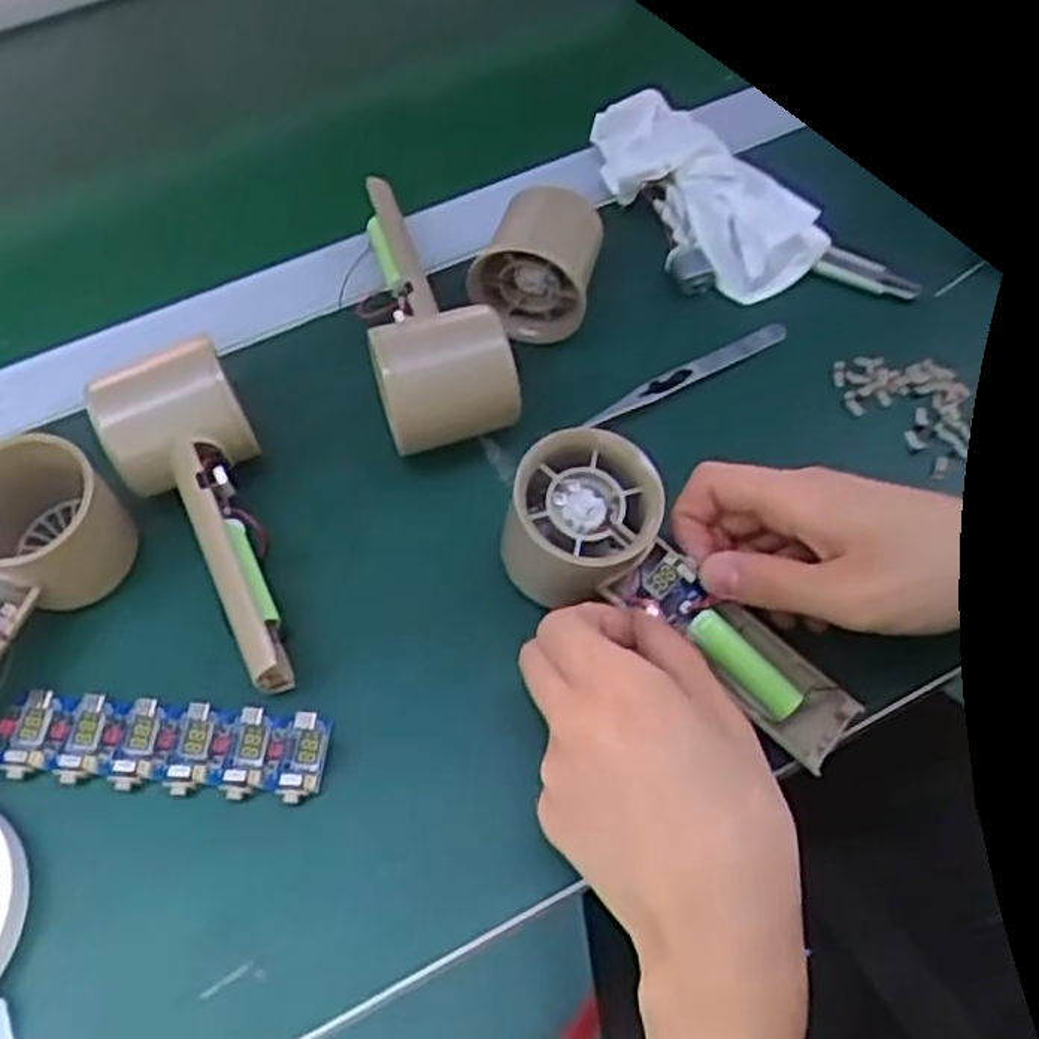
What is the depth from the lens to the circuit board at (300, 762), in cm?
36.6
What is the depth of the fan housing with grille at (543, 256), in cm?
47.1
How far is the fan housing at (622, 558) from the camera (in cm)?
37.3
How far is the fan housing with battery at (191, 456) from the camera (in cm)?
40.4
